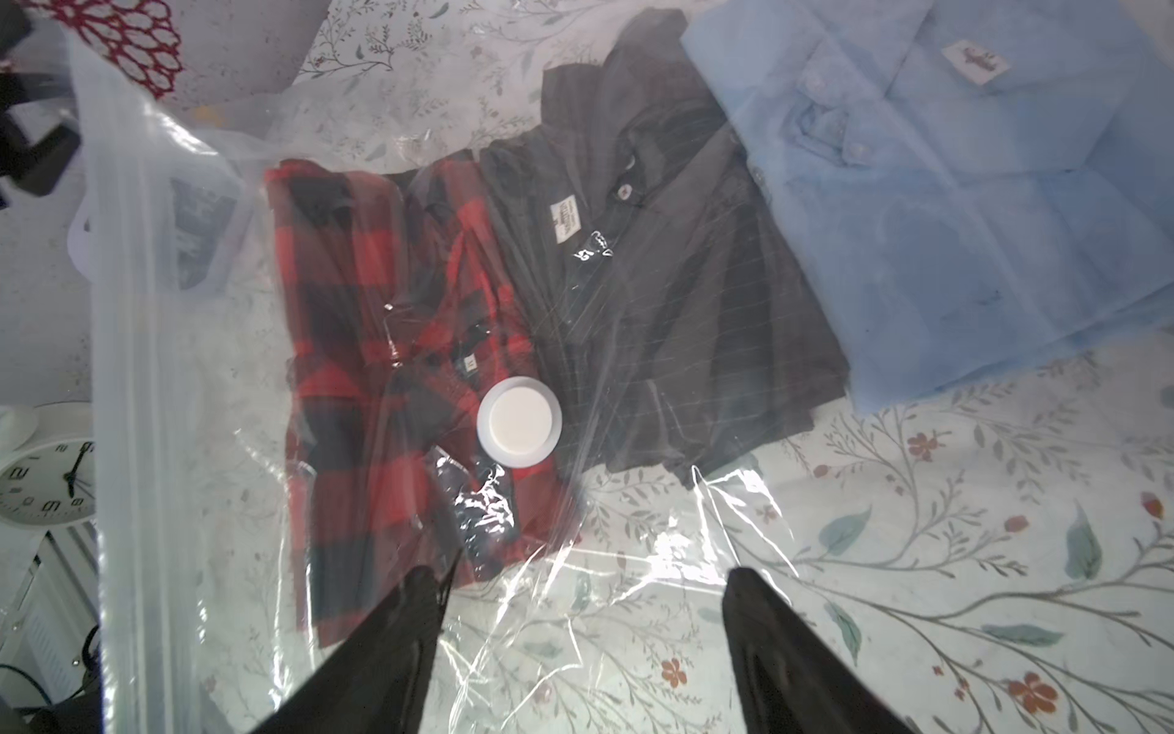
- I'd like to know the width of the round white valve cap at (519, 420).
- I'd say 5.3 cm.
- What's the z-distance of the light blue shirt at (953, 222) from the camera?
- That's 23.6 cm.
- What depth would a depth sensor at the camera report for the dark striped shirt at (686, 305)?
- 27.1 cm, roughly.
